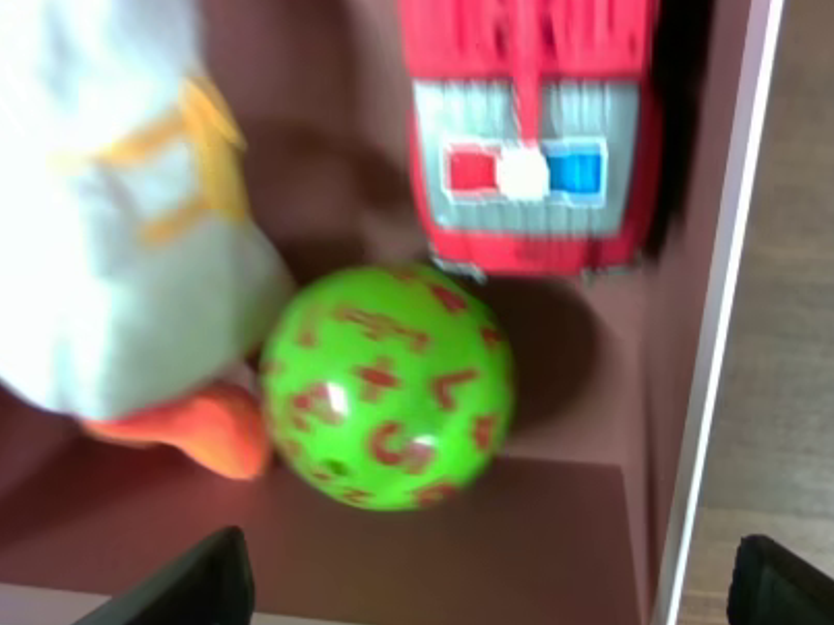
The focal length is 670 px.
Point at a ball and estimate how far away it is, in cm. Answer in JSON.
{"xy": [388, 361], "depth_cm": 15.0}
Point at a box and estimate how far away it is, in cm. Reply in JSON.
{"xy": [505, 588], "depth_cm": 16.6}
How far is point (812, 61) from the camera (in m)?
0.17
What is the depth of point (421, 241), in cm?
20.0
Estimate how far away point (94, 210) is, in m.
0.14
